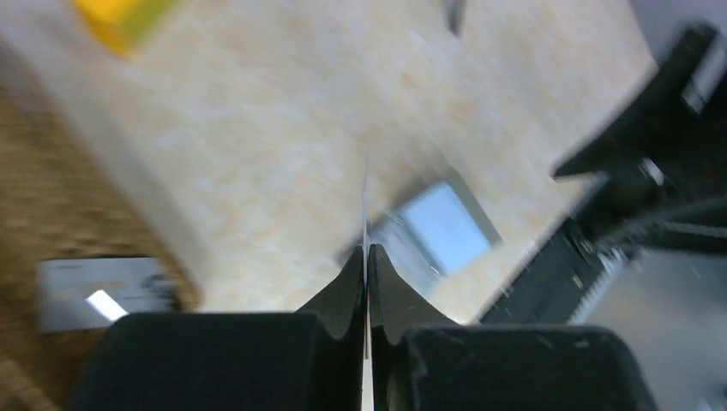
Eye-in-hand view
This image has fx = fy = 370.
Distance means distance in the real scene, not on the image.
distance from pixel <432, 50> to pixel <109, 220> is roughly 36.2 centimeters
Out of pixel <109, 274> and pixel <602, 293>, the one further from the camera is pixel <602, 293>.
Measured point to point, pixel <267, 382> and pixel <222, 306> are 33.2 centimeters apart.
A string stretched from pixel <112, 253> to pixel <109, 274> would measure 1.7 centimeters.
